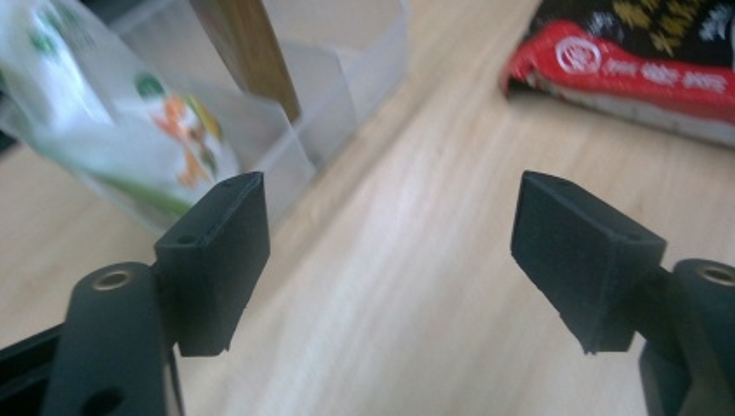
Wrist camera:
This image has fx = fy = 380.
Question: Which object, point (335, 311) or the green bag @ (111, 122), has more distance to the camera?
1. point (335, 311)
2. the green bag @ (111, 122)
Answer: 1

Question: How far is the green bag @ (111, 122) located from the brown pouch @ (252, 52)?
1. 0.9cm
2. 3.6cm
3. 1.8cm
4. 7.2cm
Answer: 4

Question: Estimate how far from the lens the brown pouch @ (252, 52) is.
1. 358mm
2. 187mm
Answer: 2

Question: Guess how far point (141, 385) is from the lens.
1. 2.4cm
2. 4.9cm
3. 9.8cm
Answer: 2

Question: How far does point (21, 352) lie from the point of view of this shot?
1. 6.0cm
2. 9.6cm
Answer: 1

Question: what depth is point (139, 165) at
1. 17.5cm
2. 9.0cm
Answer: 1

